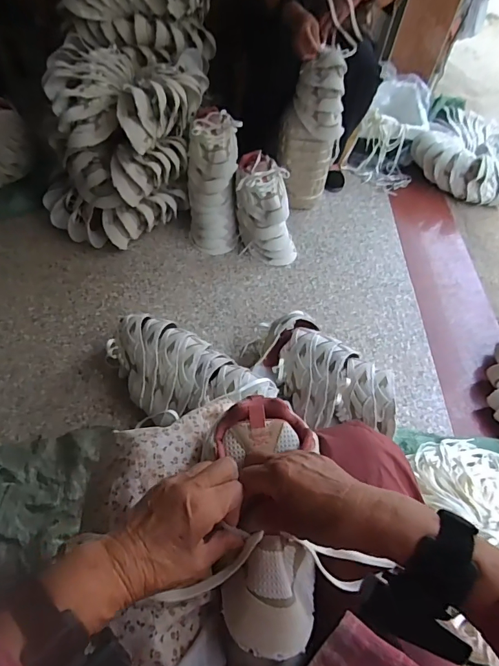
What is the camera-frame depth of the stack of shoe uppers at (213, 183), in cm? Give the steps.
Opposite edges: (214, 110), (210, 255)
Actual size across the view ≈ 43.2 cm
Size in the image = √((214 - 210)² + (255 - 110)²) = 145 px
Focal length ≈ 410 px
Distance = focal length × actual size / size in the image = 410 × 43.2 / 145 = 122.2 cm
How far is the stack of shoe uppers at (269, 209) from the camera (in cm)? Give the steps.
Opposite edges: (257, 151), (270, 265)
Actual size across the view ≈ 34.3 cm
Size in the image = √((270 - 257)² + (265 - 151)²) = 115 px
Distance = focal length × actual size / size in the image = 410 × 34.3 / 115 = 122.3 cm
